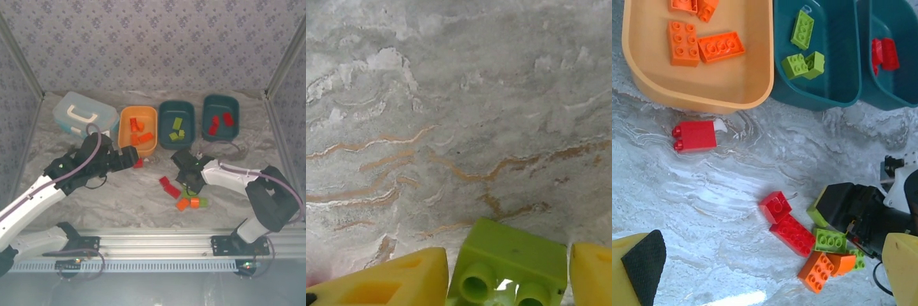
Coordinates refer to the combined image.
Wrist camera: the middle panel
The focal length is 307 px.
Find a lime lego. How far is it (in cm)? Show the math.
Pixel: (508, 269)
Edge pixels: (454, 270), (559, 305)
Apparent size = √((559 - 454)² + (305 - 270)²) = 111 px
Actual size ≈ 3.3 cm
Depth = focal length · actual size / apparent size = 307 · 3.3 / 111 = 9.1 cm
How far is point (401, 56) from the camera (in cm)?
9.8
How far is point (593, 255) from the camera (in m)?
0.080
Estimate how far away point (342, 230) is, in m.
0.117
